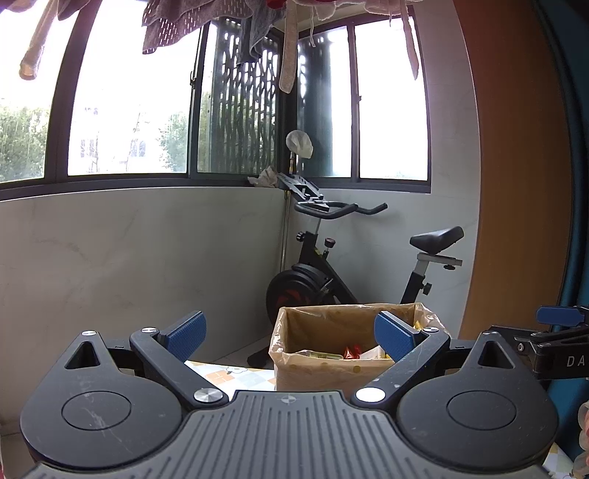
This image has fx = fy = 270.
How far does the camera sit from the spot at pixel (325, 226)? The spot at pixel (325, 226) sits about 171.2 cm away.
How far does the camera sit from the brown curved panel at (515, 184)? The brown curved panel at (515, 184) sits about 57.2 cm away.
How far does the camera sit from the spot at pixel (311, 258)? The spot at pixel (311, 258) sits about 146.0 cm away.
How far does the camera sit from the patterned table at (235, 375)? The patterned table at (235, 375) sits about 66.2 cm away.
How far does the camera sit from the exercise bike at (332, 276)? The exercise bike at (332, 276) sits about 140.2 cm away.
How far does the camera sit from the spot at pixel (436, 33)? The spot at pixel (436, 33) sits about 105.5 cm away.
